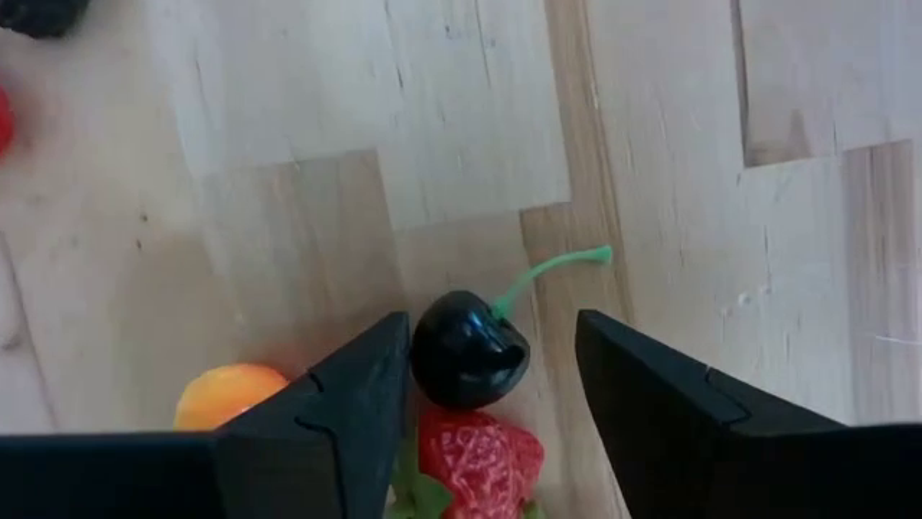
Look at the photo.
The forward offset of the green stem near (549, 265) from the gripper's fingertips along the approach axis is 1.3 cm.
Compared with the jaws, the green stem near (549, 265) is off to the right.
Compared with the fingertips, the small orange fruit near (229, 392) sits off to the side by 6.0 cm to the left.
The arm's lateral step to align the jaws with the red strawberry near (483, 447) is 0.5 cm to the left.
